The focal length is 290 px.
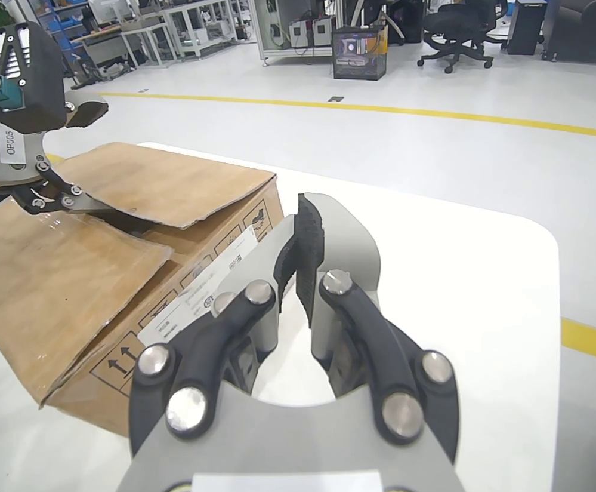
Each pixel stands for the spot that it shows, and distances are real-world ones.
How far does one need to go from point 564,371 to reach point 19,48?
1.212 m

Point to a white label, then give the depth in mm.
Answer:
[199, 294], 243 mm

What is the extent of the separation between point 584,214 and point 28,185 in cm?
172.9

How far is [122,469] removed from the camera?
280mm

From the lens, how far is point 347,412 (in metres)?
0.061

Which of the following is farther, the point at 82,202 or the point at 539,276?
the point at 539,276

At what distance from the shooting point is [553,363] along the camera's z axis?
0.272 m

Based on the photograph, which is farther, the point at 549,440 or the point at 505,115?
the point at 505,115

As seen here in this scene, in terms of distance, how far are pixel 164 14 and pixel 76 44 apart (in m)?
1.466

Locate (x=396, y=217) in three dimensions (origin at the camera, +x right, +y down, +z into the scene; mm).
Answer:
(151, -42, 443)

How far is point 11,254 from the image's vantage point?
10.28 inches

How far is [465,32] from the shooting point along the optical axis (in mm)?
2245

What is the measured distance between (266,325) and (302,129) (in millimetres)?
2146

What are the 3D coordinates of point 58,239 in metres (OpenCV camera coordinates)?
(-0.223, -0.005, 0.263)

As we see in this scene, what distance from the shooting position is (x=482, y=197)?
1.309m

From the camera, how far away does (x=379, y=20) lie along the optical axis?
266.6cm

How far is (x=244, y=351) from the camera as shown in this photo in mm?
81

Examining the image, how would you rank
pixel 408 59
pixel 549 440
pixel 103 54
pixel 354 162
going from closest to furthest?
pixel 549 440
pixel 354 162
pixel 408 59
pixel 103 54
